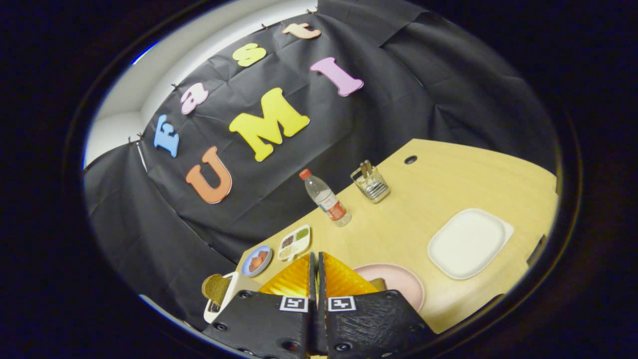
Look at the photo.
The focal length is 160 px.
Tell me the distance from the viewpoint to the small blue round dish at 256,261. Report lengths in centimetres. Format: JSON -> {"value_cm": 56.9}
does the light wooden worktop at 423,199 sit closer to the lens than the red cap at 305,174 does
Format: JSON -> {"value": true}
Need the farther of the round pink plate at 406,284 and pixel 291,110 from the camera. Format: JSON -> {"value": "pixel 291,110"}
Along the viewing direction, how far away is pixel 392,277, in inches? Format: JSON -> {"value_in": 9.0}
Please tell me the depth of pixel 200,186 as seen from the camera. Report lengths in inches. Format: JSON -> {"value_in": 29.6}
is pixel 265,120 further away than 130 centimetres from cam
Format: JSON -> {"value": false}
